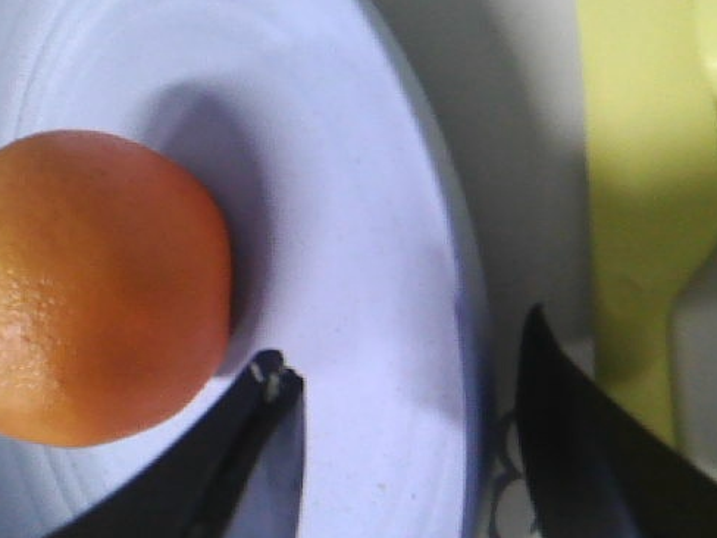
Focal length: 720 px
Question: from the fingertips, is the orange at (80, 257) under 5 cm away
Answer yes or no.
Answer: No

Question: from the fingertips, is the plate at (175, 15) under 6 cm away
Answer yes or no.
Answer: No

